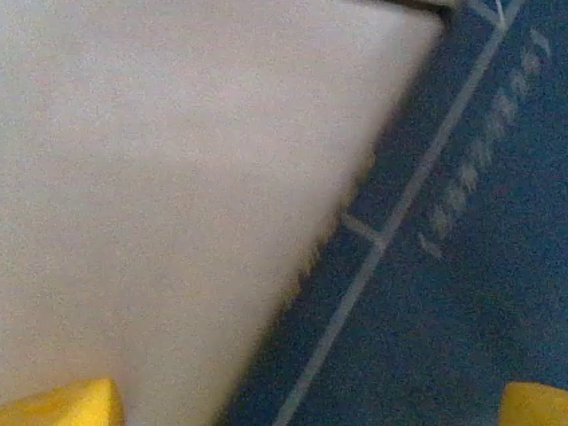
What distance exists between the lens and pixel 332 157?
0.104m

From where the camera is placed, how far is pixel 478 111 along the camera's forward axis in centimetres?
10.2

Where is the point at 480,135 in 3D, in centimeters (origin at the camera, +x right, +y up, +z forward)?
(3.8, 1.5, 10.2)

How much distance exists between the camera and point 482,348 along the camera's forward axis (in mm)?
101

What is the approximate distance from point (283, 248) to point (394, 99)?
0.038m

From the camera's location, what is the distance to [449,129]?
10.1 cm

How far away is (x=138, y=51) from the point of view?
0.098 m

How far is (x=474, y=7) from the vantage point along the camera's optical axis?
10.3 centimetres

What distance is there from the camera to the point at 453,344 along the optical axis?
3.95 inches

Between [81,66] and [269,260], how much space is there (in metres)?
0.049

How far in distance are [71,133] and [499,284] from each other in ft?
0.279

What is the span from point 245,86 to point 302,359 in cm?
5.2

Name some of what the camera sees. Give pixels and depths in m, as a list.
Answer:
- book (532, 240): 0.104 m

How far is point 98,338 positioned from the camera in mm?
96

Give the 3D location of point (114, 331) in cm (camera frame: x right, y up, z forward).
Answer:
(-3.1, -2.1, 9.6)
